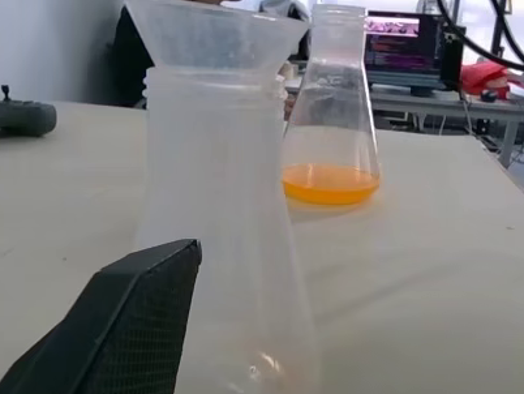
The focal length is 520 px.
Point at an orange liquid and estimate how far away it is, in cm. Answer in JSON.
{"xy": [331, 183], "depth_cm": 44.3}
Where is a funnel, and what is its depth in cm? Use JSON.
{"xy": [210, 33], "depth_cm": 14.4}
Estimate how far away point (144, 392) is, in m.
0.072
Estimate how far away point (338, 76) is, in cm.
42.5
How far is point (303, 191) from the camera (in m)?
0.452
